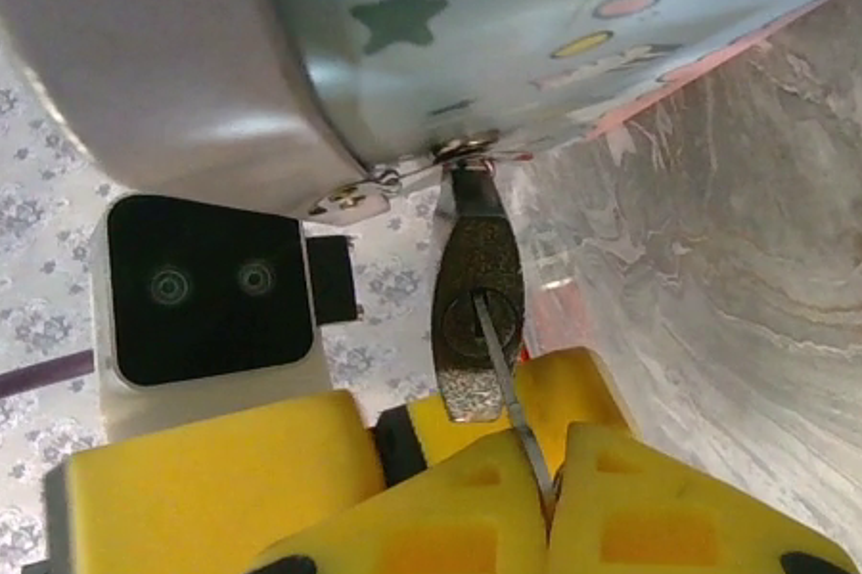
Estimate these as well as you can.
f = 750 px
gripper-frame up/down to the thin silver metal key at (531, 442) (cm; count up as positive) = 0.9
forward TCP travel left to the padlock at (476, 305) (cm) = 1.9
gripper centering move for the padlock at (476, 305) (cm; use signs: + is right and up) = -1.0, 1.2
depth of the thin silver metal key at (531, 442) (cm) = 8.6
